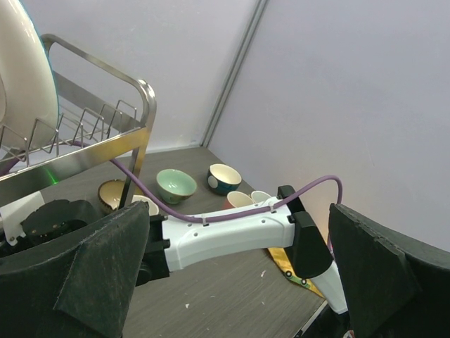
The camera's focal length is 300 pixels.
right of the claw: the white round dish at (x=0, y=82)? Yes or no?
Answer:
No.
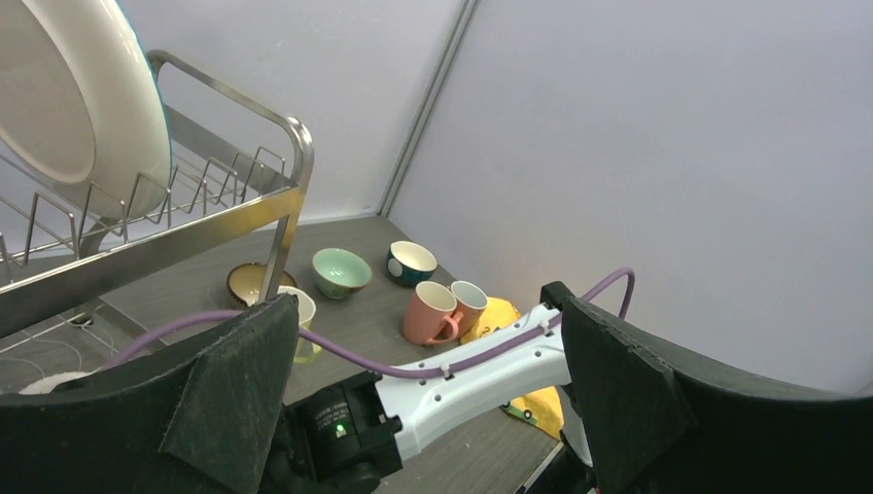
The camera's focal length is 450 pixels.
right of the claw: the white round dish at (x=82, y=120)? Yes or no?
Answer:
No.
